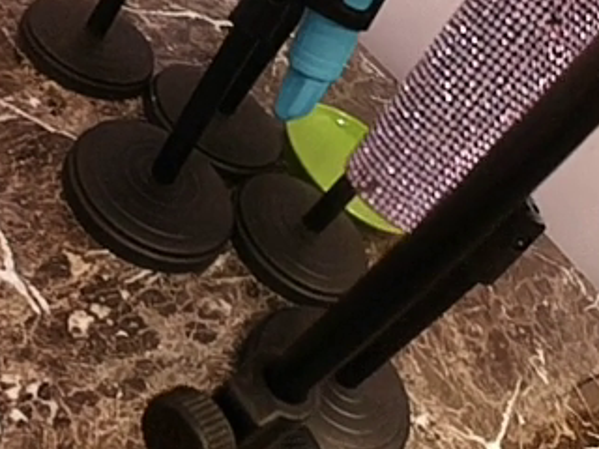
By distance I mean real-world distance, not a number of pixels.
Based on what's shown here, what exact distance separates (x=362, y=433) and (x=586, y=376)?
34.2 cm

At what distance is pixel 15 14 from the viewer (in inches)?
16.85

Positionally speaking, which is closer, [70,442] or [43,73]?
[70,442]

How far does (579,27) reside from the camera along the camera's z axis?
0.479ft

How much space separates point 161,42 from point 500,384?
399 millimetres

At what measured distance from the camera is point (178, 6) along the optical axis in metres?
0.589

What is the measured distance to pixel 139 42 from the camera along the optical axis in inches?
18.62

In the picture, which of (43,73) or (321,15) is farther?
(43,73)

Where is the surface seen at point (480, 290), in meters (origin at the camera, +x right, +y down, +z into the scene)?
(0.164, 0.062, 0.571)

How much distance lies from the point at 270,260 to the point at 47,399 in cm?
17.4

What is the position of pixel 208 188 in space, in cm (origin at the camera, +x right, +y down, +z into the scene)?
(-5.7, -2.3, 40.4)

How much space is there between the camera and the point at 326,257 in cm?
43.2

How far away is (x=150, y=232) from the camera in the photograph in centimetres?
34.8

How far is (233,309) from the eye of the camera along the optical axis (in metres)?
0.374

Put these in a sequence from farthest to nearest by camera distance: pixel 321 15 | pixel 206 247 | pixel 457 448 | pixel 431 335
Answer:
pixel 431 335 → pixel 457 448 → pixel 206 247 → pixel 321 15

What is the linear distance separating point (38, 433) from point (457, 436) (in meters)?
0.273

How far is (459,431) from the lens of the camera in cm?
41.6

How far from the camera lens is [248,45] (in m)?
0.322

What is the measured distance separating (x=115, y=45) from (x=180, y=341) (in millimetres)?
232

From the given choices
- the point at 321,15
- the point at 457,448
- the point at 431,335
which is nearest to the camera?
the point at 321,15

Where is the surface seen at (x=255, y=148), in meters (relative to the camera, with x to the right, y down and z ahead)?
(-0.033, -0.056, 0.474)

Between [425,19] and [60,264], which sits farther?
[425,19]

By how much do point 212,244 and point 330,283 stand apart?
8.6cm
